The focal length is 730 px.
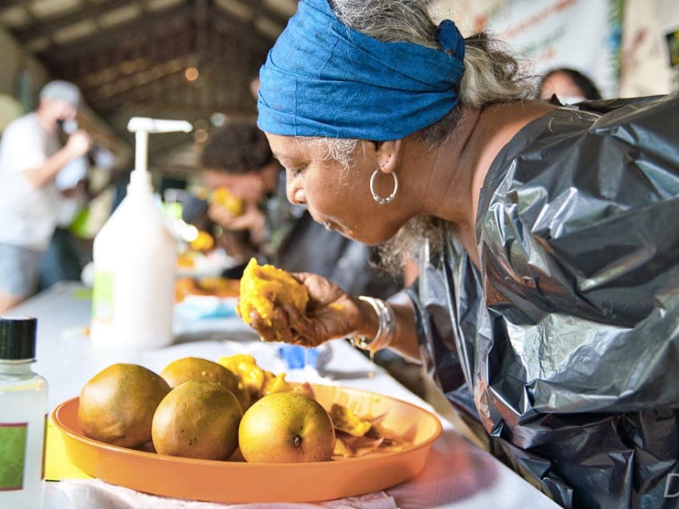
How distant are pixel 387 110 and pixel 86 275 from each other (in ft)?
8.87

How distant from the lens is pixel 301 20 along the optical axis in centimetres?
105

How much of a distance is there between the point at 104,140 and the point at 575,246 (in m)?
5.05

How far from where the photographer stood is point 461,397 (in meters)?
1.30

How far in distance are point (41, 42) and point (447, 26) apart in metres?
9.66

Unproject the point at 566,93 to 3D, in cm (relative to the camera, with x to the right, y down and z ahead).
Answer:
(82, -58, 262)

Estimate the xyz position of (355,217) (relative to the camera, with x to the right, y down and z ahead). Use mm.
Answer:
(25, -57, 1145)

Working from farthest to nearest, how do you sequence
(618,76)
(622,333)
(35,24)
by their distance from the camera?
(35,24) > (618,76) > (622,333)

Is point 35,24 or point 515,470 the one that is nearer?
point 515,470

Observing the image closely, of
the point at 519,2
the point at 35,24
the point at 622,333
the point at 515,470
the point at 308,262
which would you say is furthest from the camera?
the point at 35,24

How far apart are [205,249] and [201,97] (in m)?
13.2

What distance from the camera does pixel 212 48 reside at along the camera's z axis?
1304 centimetres

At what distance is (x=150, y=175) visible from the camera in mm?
1593

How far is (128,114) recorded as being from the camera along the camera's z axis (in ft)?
50.3

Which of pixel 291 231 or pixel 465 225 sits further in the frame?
pixel 291 231

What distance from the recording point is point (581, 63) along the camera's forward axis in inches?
157

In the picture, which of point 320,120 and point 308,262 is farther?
point 308,262

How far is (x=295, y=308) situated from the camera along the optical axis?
1.20 meters

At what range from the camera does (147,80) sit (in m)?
14.0

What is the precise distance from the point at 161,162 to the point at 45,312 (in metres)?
21.5

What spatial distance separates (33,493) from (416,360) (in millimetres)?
895

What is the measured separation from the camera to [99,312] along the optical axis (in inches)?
61.6

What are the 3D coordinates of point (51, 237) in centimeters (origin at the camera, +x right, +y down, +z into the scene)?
(-193, -12, 496)
